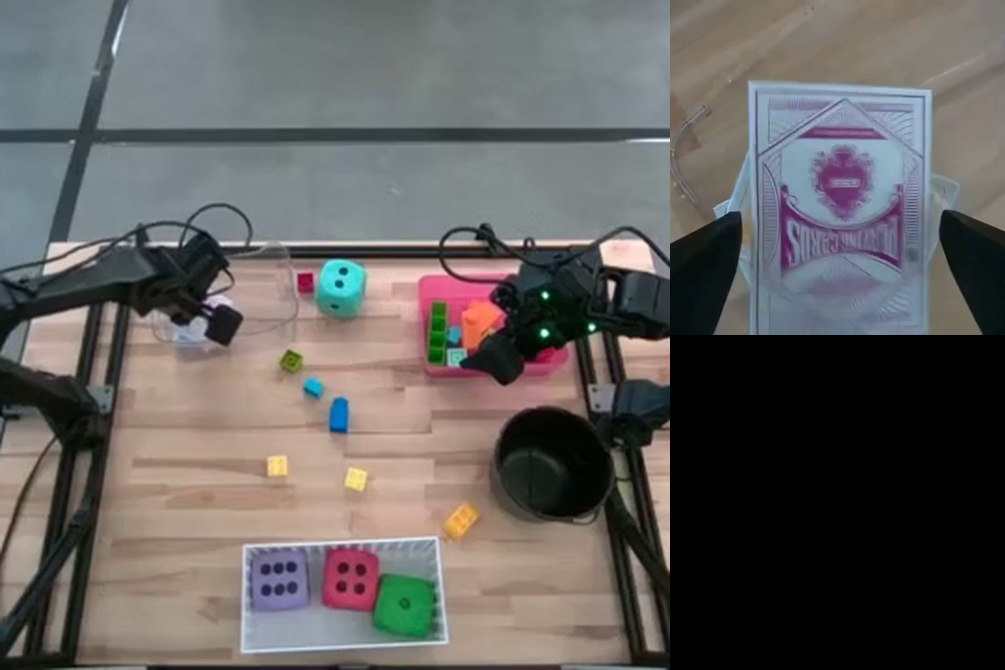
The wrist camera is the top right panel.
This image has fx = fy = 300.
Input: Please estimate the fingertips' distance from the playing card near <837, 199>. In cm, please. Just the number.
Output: 0.9
